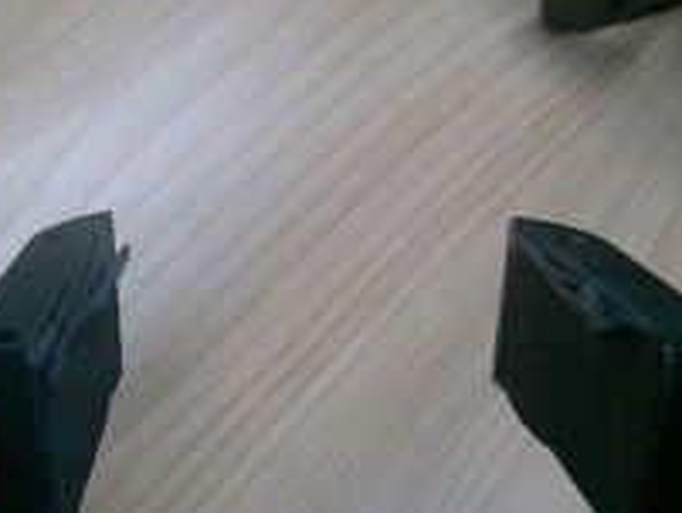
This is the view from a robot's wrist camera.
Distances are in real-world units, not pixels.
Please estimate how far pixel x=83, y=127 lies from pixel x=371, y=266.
~2.8 inches
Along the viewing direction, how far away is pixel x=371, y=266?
~6.8 inches
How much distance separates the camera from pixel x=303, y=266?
~6.5 inches
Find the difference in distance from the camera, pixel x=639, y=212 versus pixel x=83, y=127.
~2.6 inches
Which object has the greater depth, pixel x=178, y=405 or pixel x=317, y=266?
pixel x=317, y=266
